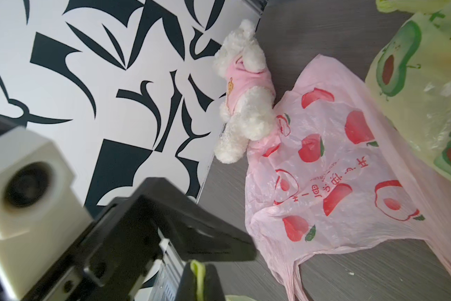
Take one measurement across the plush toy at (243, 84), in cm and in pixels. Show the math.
Actual span ≈ 28.7 cm
Opposite edges: (243, 20), (245, 150)
Span in pixels = √((245 − 243)² + (150 − 20)²) = 130 px
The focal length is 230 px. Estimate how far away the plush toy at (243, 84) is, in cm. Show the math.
Depth = focal length × actual span ÷ span in pixels = 230 × 28.7 ÷ 130 = 50.8 cm
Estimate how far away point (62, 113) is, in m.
0.508
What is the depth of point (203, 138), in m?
0.729
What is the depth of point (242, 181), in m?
0.577
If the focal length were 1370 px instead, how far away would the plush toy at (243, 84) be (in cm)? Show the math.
Depth = focal length × actual span ÷ span in pixels = 1370 × 28.7 ÷ 130 = 302.5 cm
